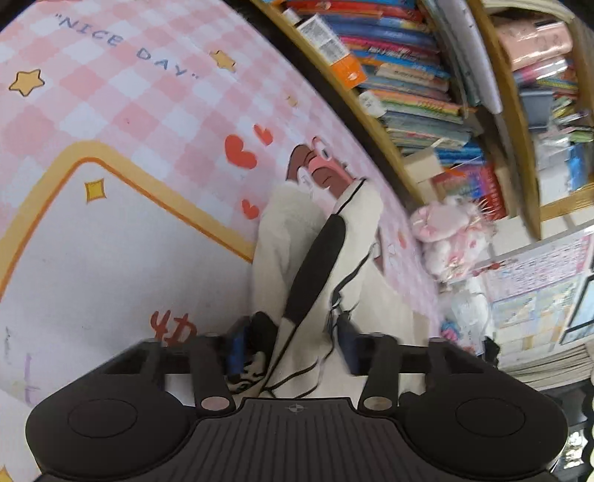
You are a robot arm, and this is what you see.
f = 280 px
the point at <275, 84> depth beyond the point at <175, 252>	14.9 centimeters
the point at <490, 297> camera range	134.2 centimeters
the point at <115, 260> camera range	11.2 centimeters
